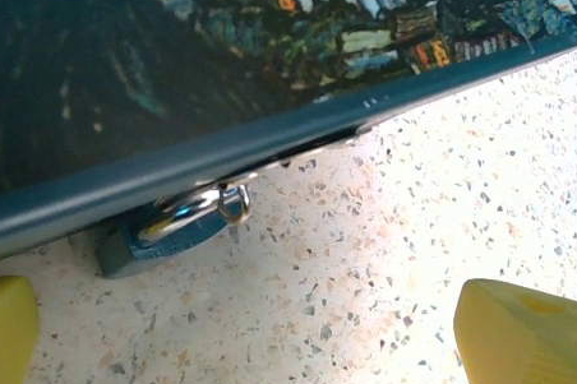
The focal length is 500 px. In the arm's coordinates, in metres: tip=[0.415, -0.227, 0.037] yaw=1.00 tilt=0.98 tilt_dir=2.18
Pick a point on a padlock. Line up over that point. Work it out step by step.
Padlock: at (164, 232)
Spot straight below the gripper: (189, 310)
Error right in the image ≈ -0.015 m
Error up in the image ≈ 0.013 m
Image right, in the arm's axes = (cos(yaw), sin(yaw)) = (cos(1.00), sin(1.00)) = (0.540, 0.841)
Image up, in the arm's axes = (-sin(yaw), cos(yaw)) = (-0.841, 0.540)
Move = error right × image right + error up × image up = -0.015 × (0.540, 0.841) + 0.013 × (-0.841, 0.540) = (-0.019, -0.006) m
Goal = tip + move = (0.415, -0.227) + (-0.019, -0.006) = (0.396, -0.233) m
Distance to move = √((-0.019)² + (-0.006)²) = 0.01992 m
Lined up before moving (within 0.02 m)? 0.01992 < 0.02, so yes
